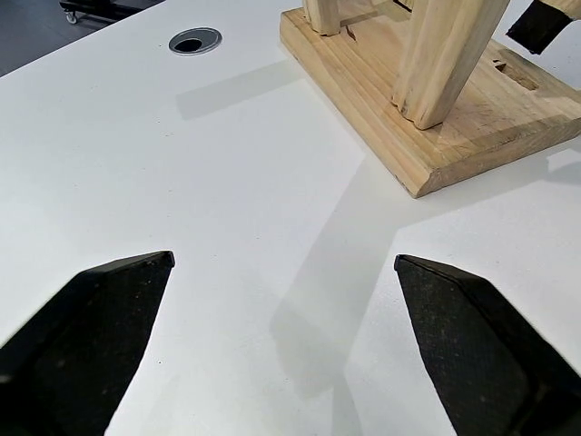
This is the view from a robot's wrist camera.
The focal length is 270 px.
[request] Work out how far the seat board at pixel column 363, row 82 is from the camera's viewpoint.
[reply] 21.1 cm.
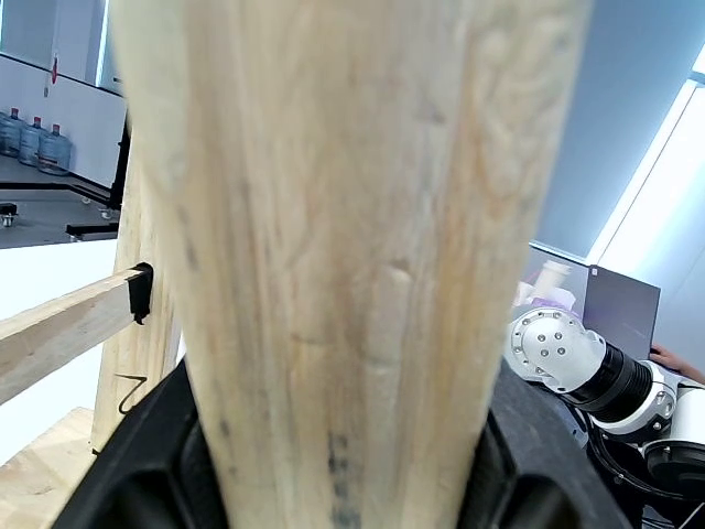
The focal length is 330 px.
[request] Work out how far point column 598, row 384 is from the camera's viewpoint.
[reply] 26.7 cm.
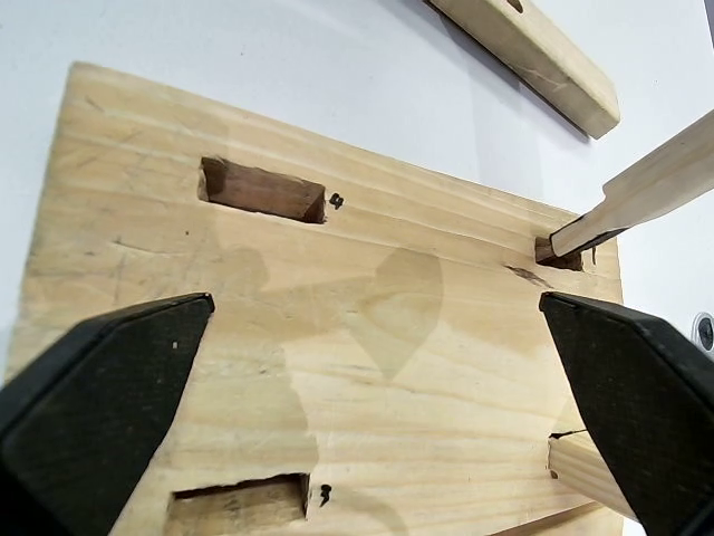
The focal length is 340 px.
[request] Work out how far the board at pixel column 335, row 313 is from the camera's viewpoint.
[reply] 11.5 cm.
